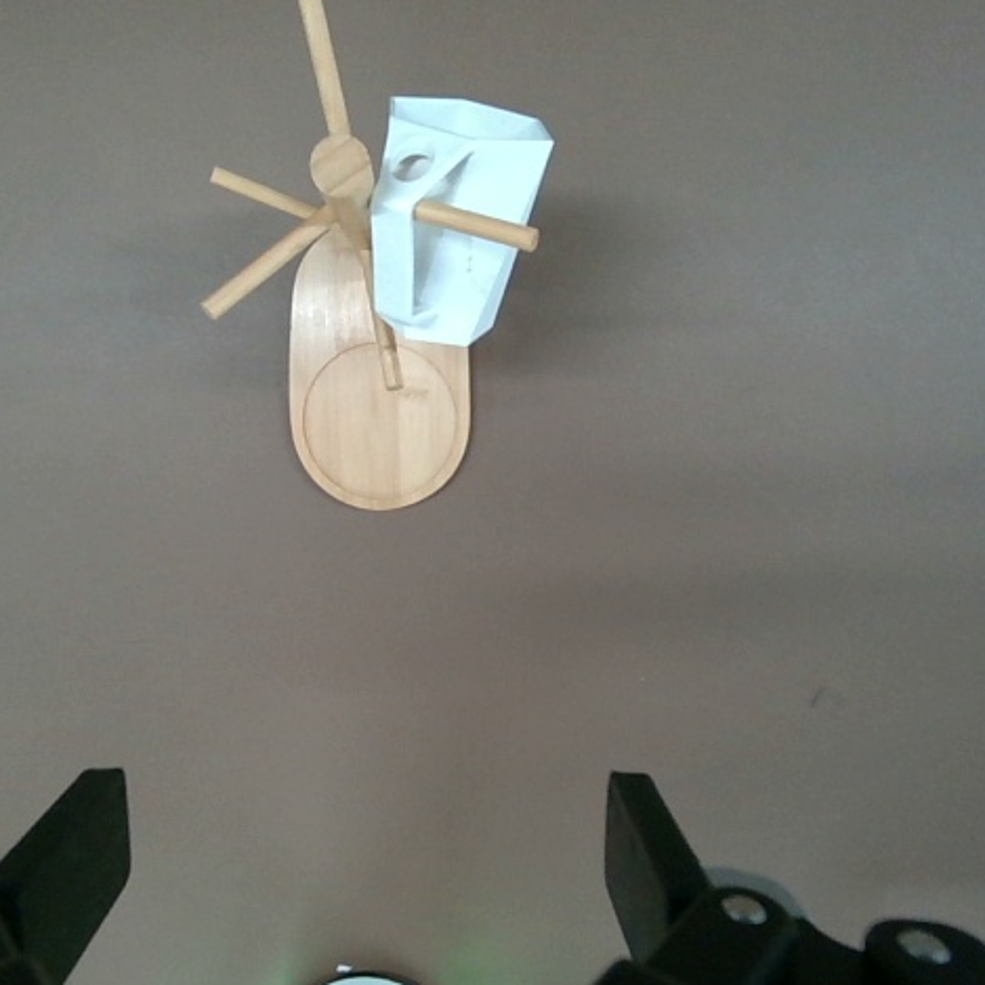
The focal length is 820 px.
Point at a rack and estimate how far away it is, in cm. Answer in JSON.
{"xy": [381, 437], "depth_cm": 62.7}
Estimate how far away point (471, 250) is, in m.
0.383
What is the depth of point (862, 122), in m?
0.595
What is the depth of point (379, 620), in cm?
66.2
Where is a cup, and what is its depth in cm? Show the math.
Position in the image: (460, 250)
Edge pixels: (431, 340), (476, 101)
Apparent span = √((476 - 431)² + (340 - 101)²) = 243 px
Real span ≈ 11.1 cm
Depth = focal length × real span / apparent span = 820 × 11.1 / 243 = 37.5 cm
